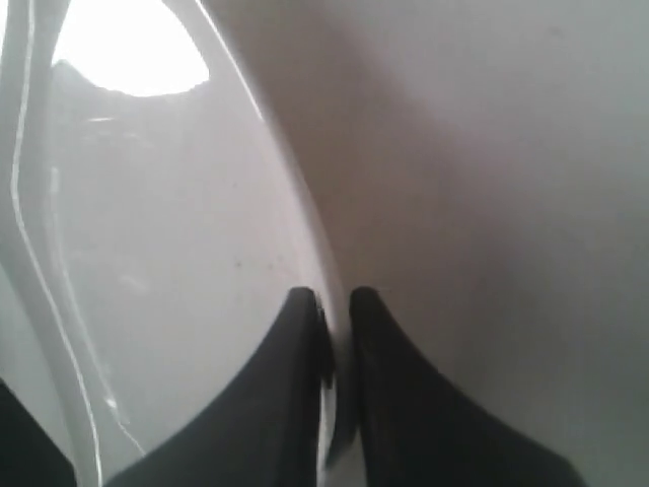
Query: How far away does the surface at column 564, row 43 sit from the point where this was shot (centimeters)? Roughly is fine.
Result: 12 centimeters
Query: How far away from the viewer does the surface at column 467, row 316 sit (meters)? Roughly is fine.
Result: 0.14 meters
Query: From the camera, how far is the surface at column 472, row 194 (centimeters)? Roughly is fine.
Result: 14 centimeters
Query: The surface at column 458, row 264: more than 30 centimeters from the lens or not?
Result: nope
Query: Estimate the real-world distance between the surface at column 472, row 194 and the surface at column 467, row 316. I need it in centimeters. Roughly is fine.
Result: 3 centimeters
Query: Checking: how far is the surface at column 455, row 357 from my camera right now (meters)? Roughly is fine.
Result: 0.14 meters
